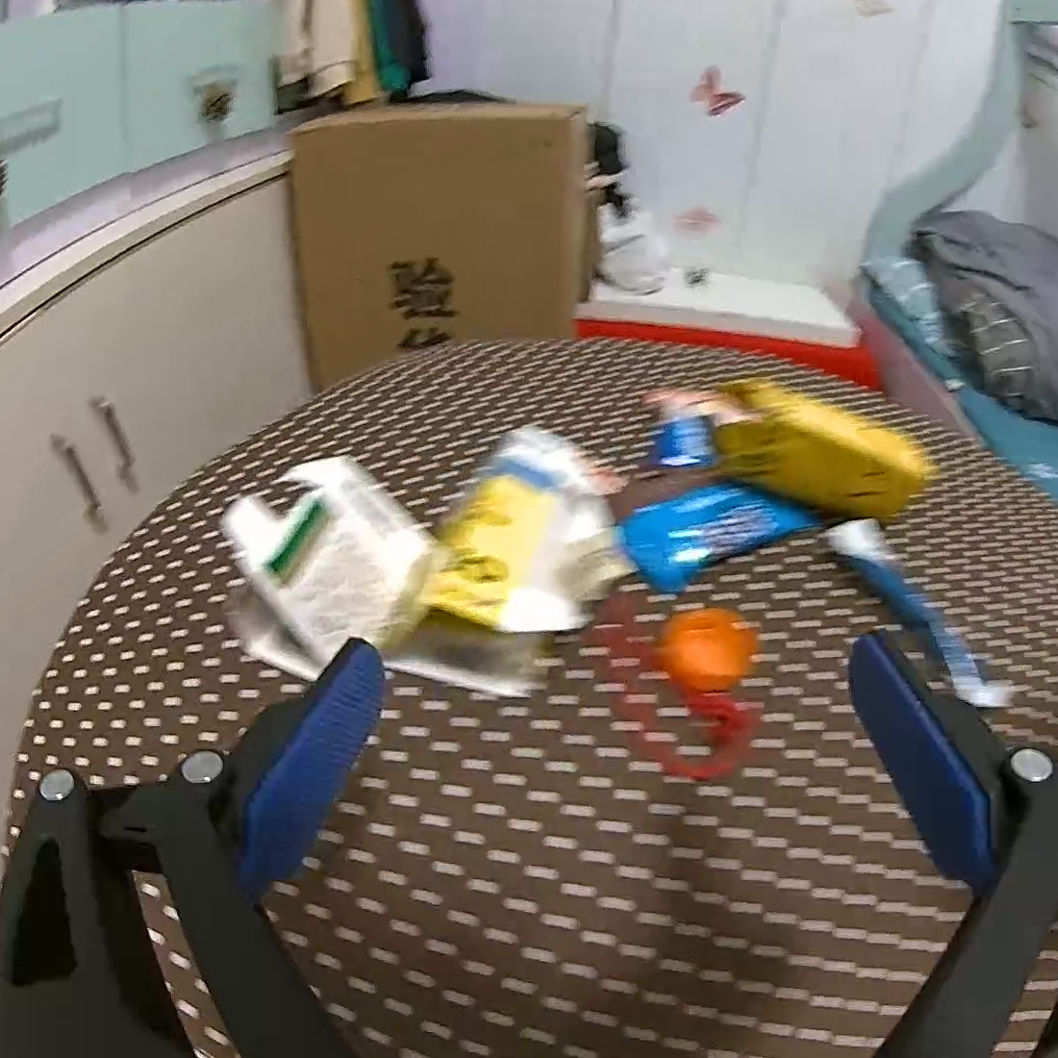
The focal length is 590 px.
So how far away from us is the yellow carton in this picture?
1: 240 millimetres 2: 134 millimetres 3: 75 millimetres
1

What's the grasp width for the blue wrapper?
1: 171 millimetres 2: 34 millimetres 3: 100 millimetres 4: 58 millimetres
2

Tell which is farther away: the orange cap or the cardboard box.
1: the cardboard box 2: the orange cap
1

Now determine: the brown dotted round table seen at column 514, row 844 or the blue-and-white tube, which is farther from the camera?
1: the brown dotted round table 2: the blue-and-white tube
2

